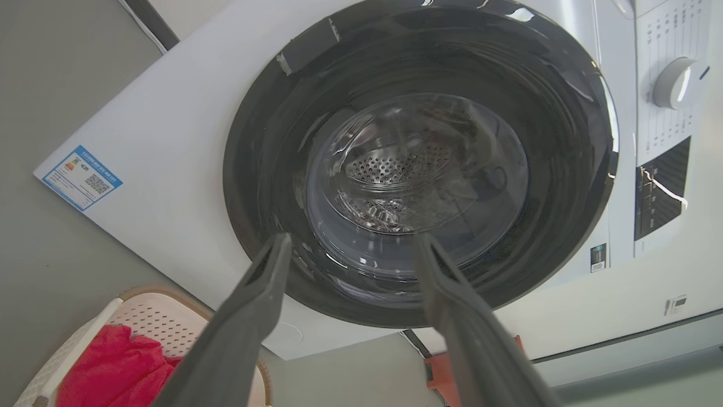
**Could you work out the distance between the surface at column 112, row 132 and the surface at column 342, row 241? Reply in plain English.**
Taking depth into account, the surface at column 112, row 132 and the surface at column 342, row 241 are 33.1 centimeters apart.

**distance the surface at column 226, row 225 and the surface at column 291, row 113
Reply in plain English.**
In the real scene, the surface at column 226, row 225 and the surface at column 291, row 113 are separated by 22.0 centimeters, point to point.

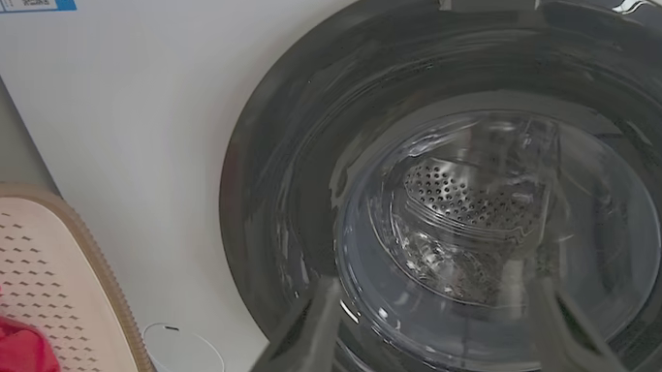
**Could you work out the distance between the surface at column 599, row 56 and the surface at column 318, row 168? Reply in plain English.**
Taking depth into account, the surface at column 599, row 56 and the surface at column 318, row 168 are 23.1 centimeters apart.

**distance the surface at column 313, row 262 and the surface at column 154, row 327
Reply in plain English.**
In the real scene, the surface at column 313, row 262 and the surface at column 154, row 327 are separated by 27.9 centimeters, point to point.

